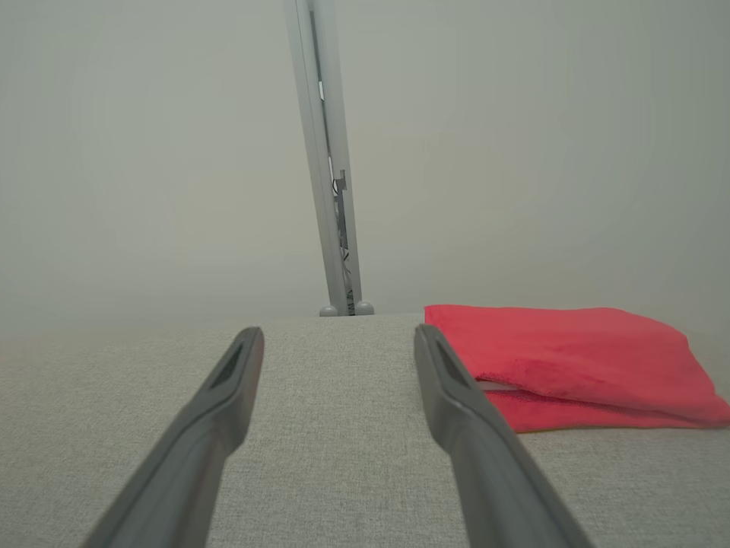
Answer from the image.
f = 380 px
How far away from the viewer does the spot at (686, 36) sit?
About 56.8 cm.
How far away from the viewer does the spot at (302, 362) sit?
About 37.0 cm.
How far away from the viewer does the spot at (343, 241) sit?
About 74.6 cm.
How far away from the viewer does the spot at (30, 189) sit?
About 70.0 cm.
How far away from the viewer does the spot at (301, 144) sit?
About 66.4 cm.
